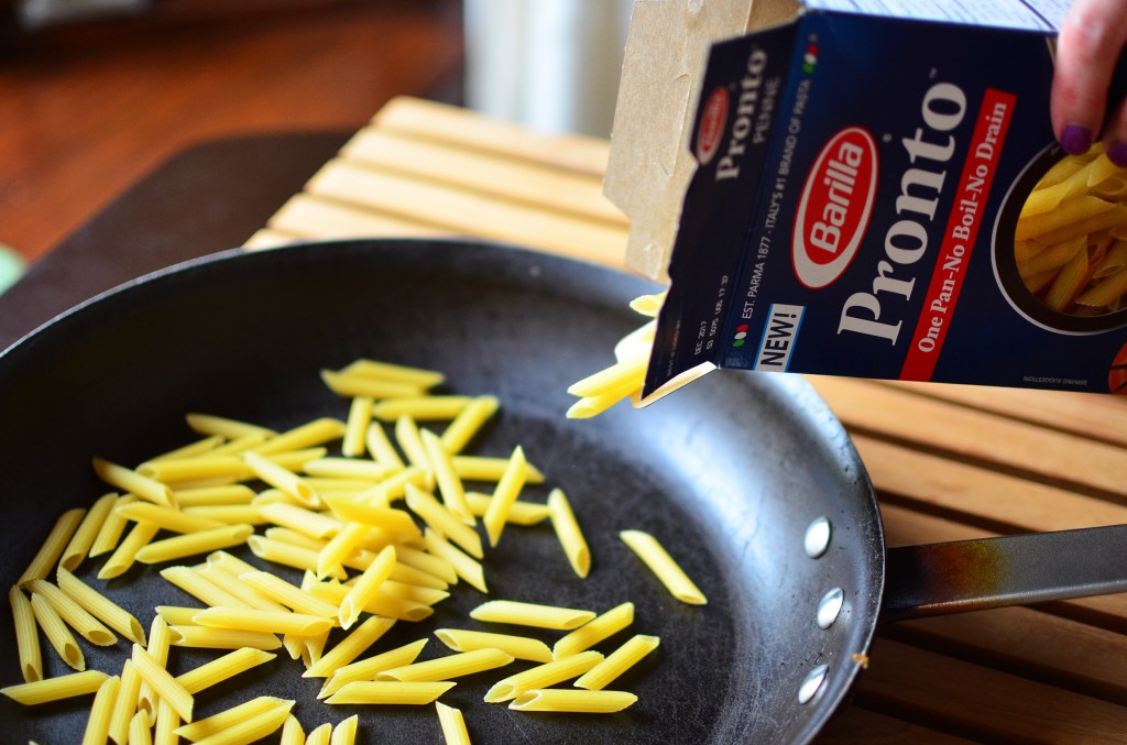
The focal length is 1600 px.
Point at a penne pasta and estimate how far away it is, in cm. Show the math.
Position in the image: (263, 621)
Edge pixels: (193, 616), (331, 625)
Size in the image = √((331 - 193)² + (625 - 616)²) = 138 px
Real size ≈ 4.8 cm
Depth = focal length × real size / size in the image = 1600 × 4.8 / 138 = 55.7 cm
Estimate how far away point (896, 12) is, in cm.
47.7
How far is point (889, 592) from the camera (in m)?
0.527
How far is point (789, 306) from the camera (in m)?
0.522
